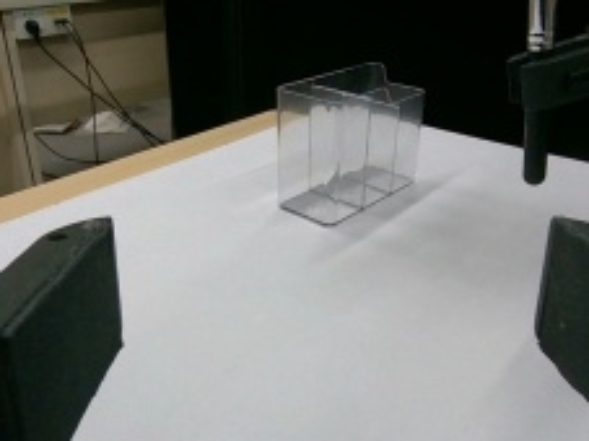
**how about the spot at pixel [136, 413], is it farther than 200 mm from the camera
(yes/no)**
Yes.

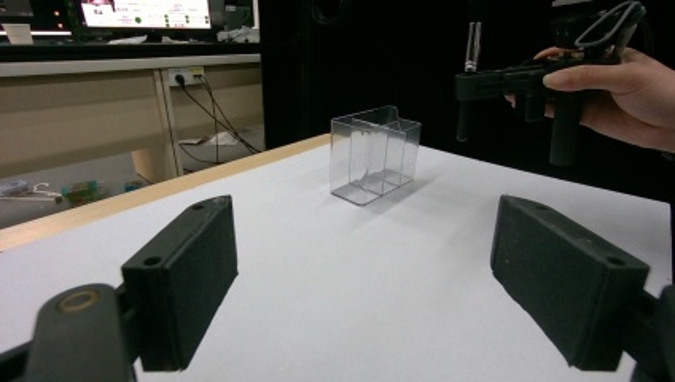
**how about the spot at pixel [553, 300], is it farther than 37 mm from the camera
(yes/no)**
Yes.

